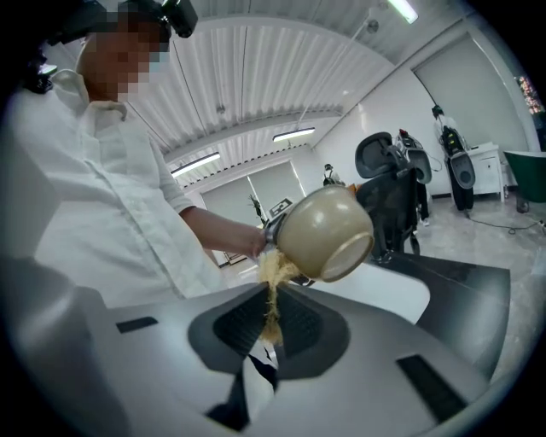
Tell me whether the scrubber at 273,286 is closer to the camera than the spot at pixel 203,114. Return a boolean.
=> True
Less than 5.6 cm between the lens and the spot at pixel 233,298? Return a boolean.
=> False
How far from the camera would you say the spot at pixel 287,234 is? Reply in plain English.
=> Roughly 11.1 cm from the viewpoint.
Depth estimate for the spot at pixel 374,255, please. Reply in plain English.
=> Roughly 36.6 cm from the viewpoint.
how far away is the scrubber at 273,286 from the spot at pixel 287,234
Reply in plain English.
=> It comes to 4.9 cm.
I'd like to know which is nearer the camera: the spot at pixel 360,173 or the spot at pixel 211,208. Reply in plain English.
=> The spot at pixel 360,173 sits closer.
